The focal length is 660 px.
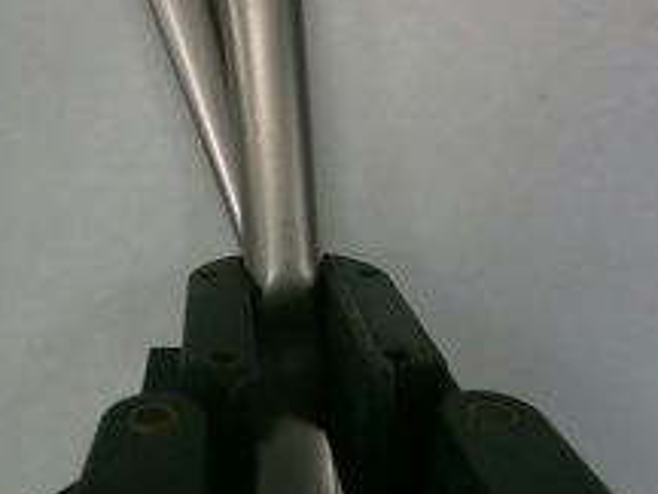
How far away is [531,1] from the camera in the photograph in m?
0.11

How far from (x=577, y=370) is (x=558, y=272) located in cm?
1.7

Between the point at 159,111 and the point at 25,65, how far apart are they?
2.4 cm

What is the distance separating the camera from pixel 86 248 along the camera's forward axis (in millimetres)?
108

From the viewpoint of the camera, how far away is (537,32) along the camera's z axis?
114 mm

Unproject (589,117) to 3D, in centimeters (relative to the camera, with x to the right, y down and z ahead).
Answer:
(4.2, -2.1, 11.6)

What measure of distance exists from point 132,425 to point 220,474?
1.1 centimetres

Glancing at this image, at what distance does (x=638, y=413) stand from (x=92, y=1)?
0.378ft

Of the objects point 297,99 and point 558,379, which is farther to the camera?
point 558,379

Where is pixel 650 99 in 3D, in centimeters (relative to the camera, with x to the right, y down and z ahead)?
(5.1, -2.4, 11.7)

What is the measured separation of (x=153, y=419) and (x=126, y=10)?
0.237 feet

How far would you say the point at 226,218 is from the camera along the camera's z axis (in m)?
0.11

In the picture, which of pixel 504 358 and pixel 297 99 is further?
pixel 504 358

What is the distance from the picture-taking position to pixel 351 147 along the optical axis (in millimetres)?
112

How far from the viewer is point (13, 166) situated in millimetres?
106

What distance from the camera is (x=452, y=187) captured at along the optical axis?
0.11 meters

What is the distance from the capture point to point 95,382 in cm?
11.0

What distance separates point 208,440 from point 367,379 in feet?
0.06

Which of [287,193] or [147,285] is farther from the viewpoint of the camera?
[147,285]

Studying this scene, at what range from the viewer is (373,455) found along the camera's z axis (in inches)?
2.82

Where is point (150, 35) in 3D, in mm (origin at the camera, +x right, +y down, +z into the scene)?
(-30, -35, 107)
